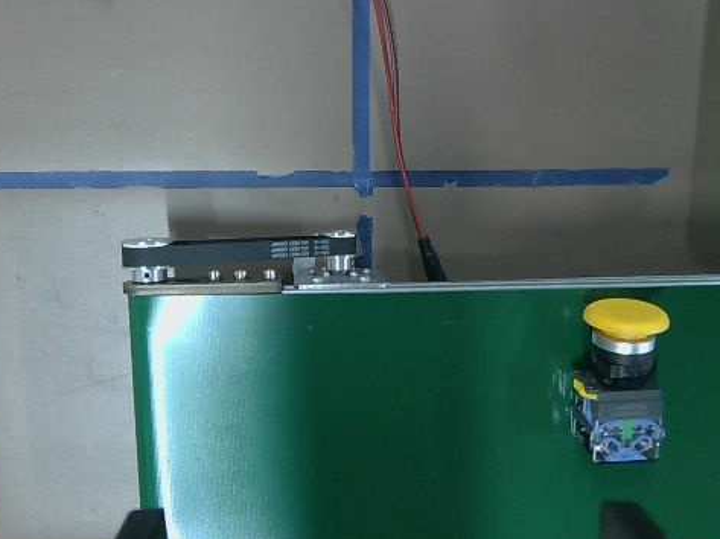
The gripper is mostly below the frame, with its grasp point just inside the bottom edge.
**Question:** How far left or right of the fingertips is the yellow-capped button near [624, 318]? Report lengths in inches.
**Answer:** Right: 5.4 in

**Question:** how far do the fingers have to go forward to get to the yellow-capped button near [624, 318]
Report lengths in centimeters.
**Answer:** 18.7 cm

